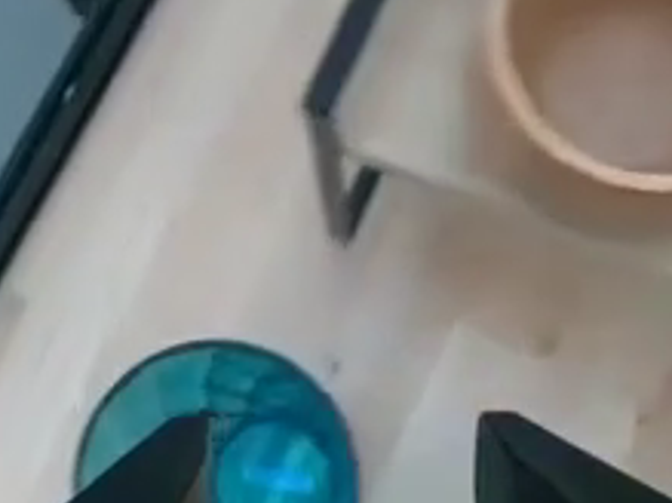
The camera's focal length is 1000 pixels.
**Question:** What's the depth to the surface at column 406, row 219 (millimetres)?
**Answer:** Looks like 473 mm.

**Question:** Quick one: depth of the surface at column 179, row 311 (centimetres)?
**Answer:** Close to 47 cm.

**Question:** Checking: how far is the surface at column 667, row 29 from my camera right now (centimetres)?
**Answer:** Estimated at 31 cm.

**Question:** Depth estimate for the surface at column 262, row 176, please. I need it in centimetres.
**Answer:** Estimated at 48 cm.

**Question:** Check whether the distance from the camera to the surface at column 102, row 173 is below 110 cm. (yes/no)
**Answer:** Yes

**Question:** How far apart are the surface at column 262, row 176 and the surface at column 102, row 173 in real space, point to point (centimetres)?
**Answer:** It comes to 8 cm.

